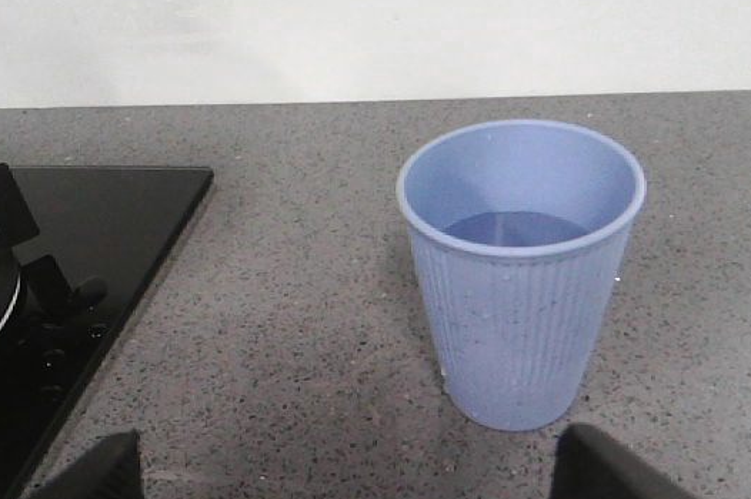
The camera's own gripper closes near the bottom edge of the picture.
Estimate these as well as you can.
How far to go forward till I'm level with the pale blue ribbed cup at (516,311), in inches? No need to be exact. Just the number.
4
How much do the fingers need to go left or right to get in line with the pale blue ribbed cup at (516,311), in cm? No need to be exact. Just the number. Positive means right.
5
